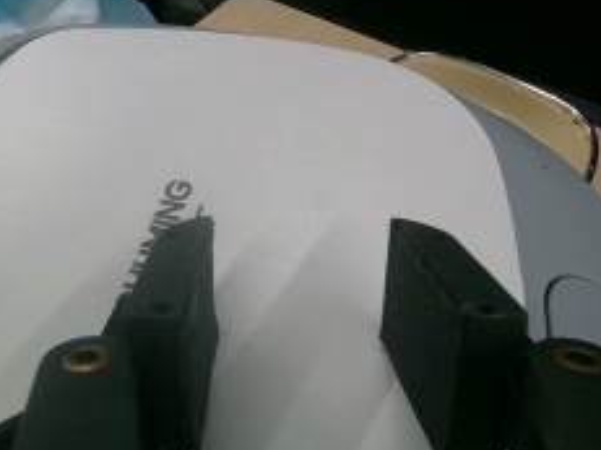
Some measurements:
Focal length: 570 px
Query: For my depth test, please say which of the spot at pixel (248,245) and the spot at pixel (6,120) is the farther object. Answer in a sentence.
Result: In this photo, of the spot at pixel (248,245) and the spot at pixel (6,120), the more distant one is the spot at pixel (6,120).
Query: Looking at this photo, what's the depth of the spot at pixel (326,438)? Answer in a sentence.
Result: In camera coordinates, the spot at pixel (326,438) has a depth of 0.089 m.
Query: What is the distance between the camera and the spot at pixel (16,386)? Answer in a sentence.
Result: Looking through the camera, the spot at pixel (16,386) is about 0.088 m away.
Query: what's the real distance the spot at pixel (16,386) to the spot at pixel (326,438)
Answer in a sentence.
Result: As the crow flies, the spot at pixel (16,386) to the spot at pixel (326,438) is 0.051 m.
